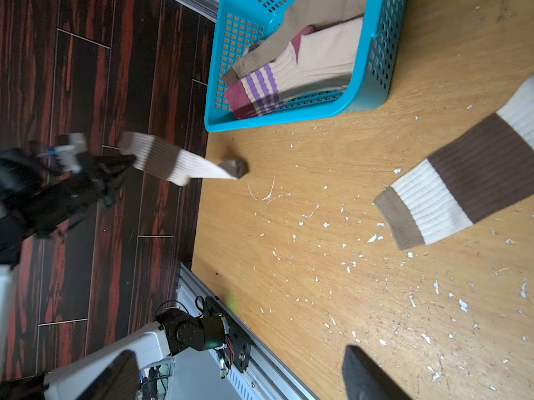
- Is the plain tan ribbed sock at 334,1 left or right of the gripper, and by how much? No need to be exact.
- 0.13 m to the right
- what is distance of the plain tan ribbed sock at 334,1 to the camera
No need to be exact.
- about 0.35 m
